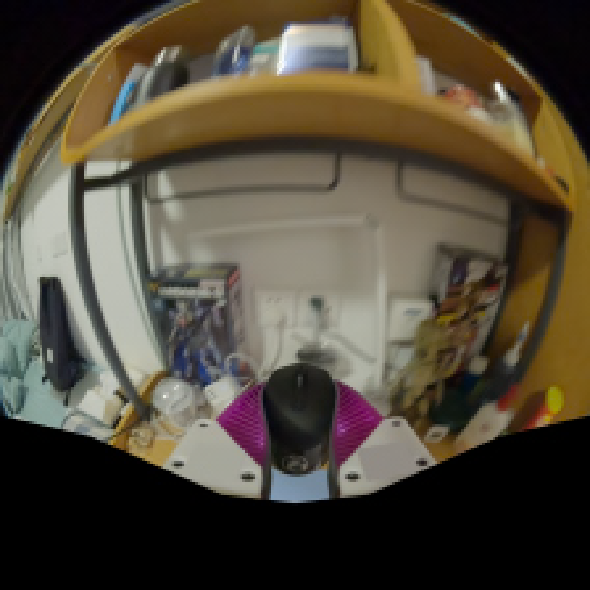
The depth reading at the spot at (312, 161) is 37.2 cm.
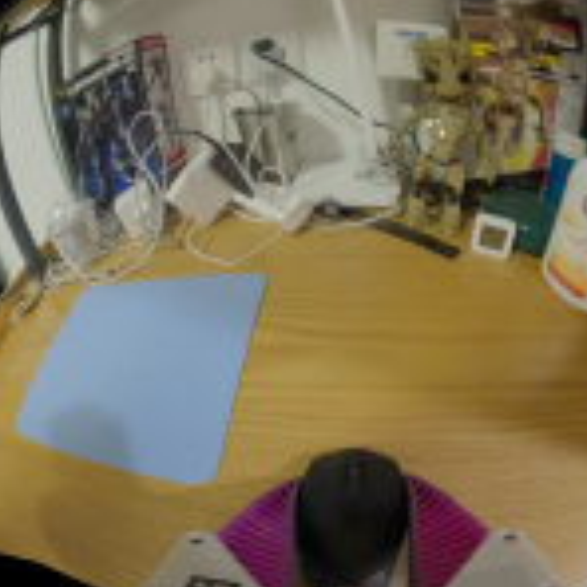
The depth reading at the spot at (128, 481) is 20.4 cm.
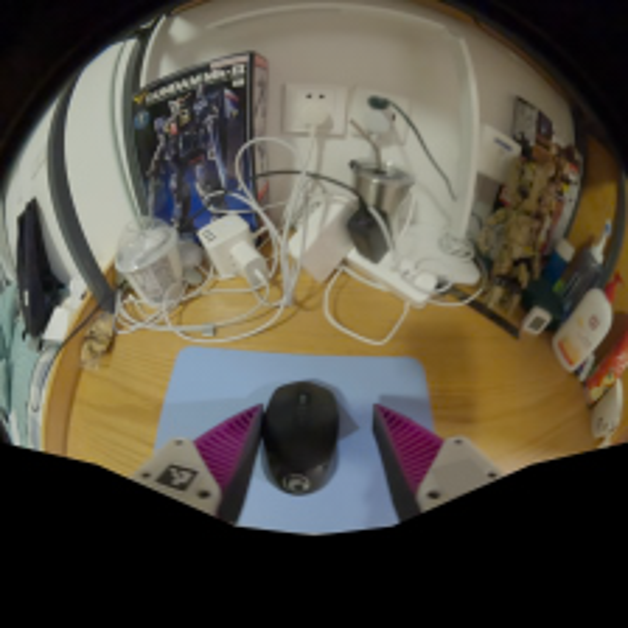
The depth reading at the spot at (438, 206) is 36.5 cm.
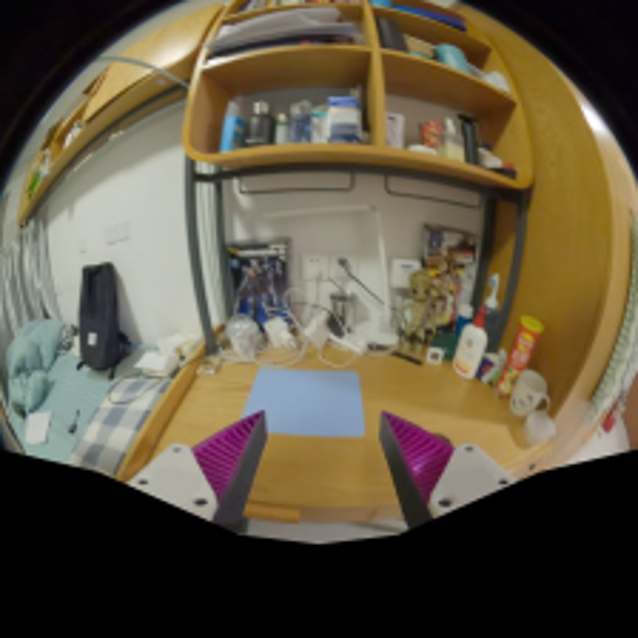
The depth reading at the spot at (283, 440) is 45.5 cm.
